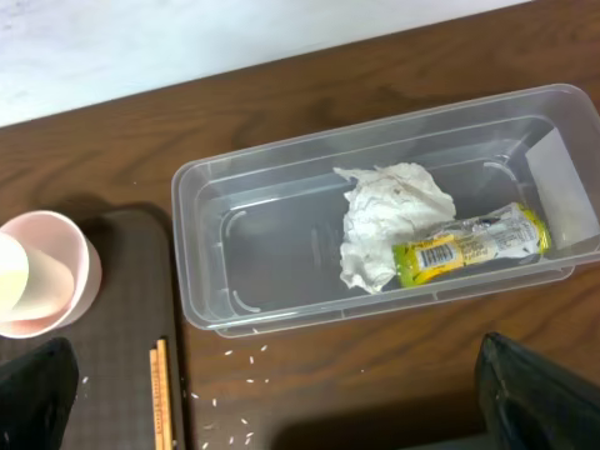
A straight line from the surface at (548, 276) to the surface at (265, 293) would be 252 millimetres long.
The surface at (94, 386) appears at a camera distance of 372 millimetres.
The camera depth at the surface at (539, 203) is 381 millimetres.
Relative to the camera, the surface at (559, 31) sits at a depth of 446 millimetres.
